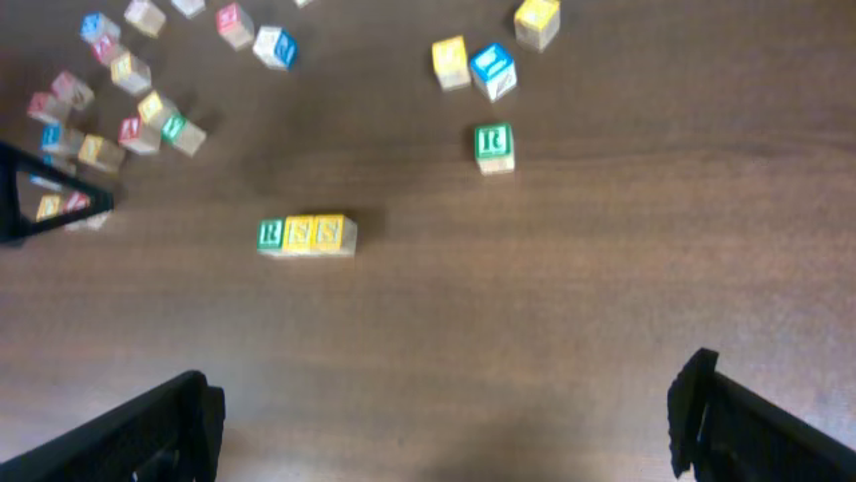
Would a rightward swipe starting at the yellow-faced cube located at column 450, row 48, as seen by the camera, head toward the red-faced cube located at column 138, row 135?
No.
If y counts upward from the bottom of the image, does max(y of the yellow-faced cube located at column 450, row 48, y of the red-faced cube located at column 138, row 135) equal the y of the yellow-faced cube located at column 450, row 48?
Yes.
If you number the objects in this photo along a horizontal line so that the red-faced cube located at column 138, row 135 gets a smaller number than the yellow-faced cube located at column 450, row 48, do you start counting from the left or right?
Left.
